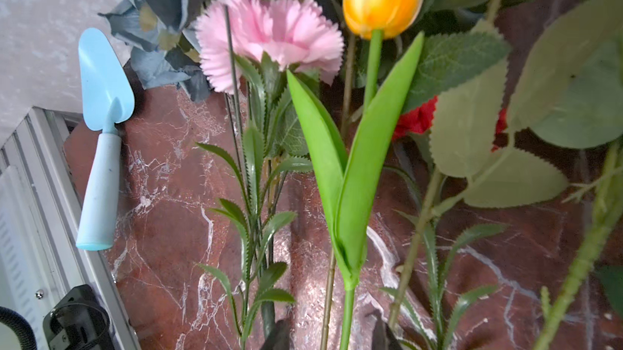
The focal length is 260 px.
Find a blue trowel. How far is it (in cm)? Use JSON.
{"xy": [108, 101], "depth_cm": 25.6}
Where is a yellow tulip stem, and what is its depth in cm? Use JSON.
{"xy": [376, 39], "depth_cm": 11.3}
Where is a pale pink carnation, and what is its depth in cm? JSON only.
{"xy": [282, 27], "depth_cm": 11.1}
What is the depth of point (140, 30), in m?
0.184
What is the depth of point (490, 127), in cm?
10.9
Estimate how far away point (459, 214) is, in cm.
16.0
